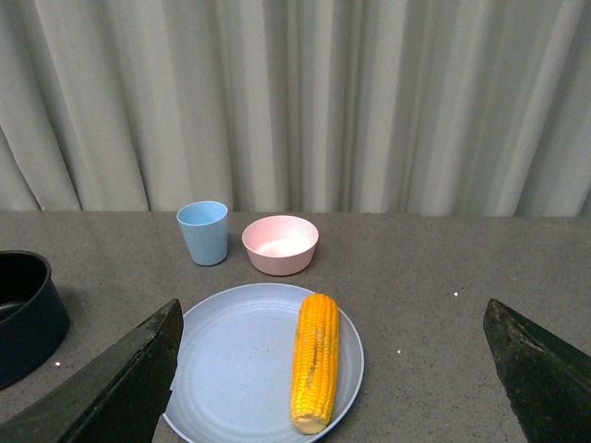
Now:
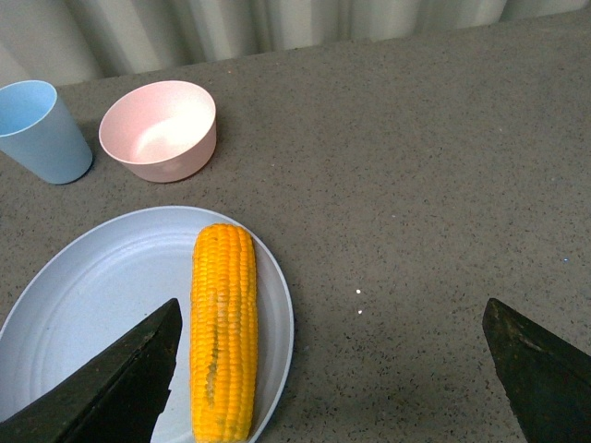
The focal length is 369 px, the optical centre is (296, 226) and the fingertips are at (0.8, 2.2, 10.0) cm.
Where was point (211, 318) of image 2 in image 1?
[313, 341]
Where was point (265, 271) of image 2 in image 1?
[343, 333]
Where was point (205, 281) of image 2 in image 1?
[309, 322]
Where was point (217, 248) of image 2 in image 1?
[319, 305]
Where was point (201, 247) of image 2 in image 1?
[307, 304]
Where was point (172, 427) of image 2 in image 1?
[270, 417]
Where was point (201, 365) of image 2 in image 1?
[304, 367]
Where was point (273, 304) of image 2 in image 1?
[347, 354]
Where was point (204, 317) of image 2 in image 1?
[308, 341]
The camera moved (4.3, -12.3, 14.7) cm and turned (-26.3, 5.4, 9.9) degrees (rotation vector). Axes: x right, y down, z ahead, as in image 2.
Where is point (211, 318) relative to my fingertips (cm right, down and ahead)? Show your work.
Match in image 1: (313, 341)
Lens distortion: small
Without the rotation = (313, 341) rotated by (26.3, -5.4, -9.9) degrees = (282, 167)
Shift in y = 167 - 318 = -151 px
Pixels from centre = 167 - 226 = -59 px
Depth = (focal length · move down - pixels from centre · move ahead) / shift = (369 · (-12.3) - (-59) · 14.7) / (-151) = (-4538.7 - (-867.3)) / (-151) = -3671.4 / (-151) = 24.3 cm
Right of the camera = (x - centre x) · depth / focal length = (211 - 296) · 24.3 / 369 = -5.6 cm
Down from the camera = (y - centre y) · depth / focal length = (318 - 226) · 24.3 / 369 = 6.1 cm
From the fingertips = (right, down, depth) - fingertips = (-5.6, 6.1, 24.3) - (0.8, 2.2, 10.0) = (-6.4, 3.9, 14.3) cm
Between the fingers? no
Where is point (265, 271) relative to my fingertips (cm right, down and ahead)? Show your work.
Match in image 1: (343, 333)
Lens distortion: small
Without the rotation = (343, 333) rotated by (26.3, -5.4, -9.9) degrees = (309, 154)
Shift in y = 154 - 271 = -117 px
Pixels from centre = 154 - 226 = -72 px
Depth = (focal length · move down - pixels from centre · move ahead) / shift = (369 · (-12.3) - (-72) · 14.7) / (-117) = (-4538.7 - (-1058.4)) / (-117) = -3480.3 / (-117) = 29.7 cm
Right of the camera = (x - centre x) · depth / focal length = (265 - 296) · 29.7 / 369 = -2.5 cm
Down from the camera = (y - centre y) · depth / focal length = (271 - 226) · 29.7 / 369 = 3.6 cm
From the fingertips = (right, down, depth) - fingertips = (-2.5, 3.6, 29.7) - (0.8, 2.2, 10.0) = (-3.3, 1.4, 19.7) cm
Between the fingers? no
